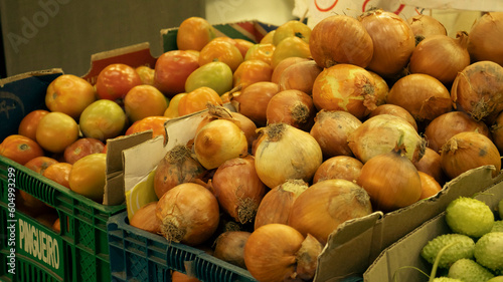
Could you figure out which of the tomato at (69, 95) and the yellow onion at (328, 207) is farther away? Tell me briefly.
=> Looks like the tomato.
Length of the yellow onion at (328, 207) (longest side)? Measure in meters. Tell me briefly.
=> around 0.085m
How far does the tomato at (69, 95) sit from the green tomato at (210, 77)? Measure in meters. Tell me briefly.
=> approx 0.220m
